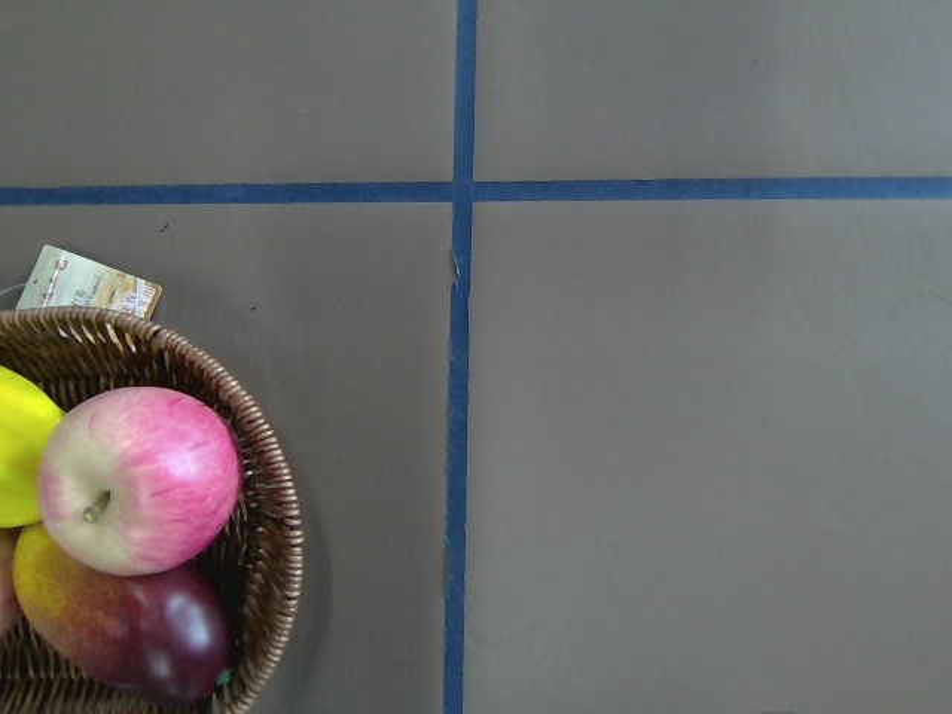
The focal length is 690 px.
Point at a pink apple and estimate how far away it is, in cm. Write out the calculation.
Pixel: (140, 467)
Endpoints: (139, 387), (139, 573)
Apparent size = 573 - 387 = 186 px
True size ≈ 7.9 cm
Depth = focal length × true size / apparent size = 690 × 7.9 / 186 = 29.3 cm
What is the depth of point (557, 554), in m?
0.346
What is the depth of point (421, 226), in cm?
34.8
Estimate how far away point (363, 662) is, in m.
0.358
